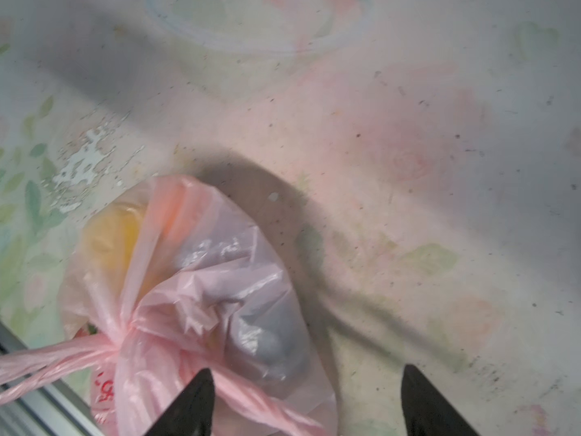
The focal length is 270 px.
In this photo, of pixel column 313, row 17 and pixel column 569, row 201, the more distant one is pixel column 313, row 17.
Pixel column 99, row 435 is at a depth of 31.5 centimetres.
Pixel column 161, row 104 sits 33.6 centimetres from the camera.
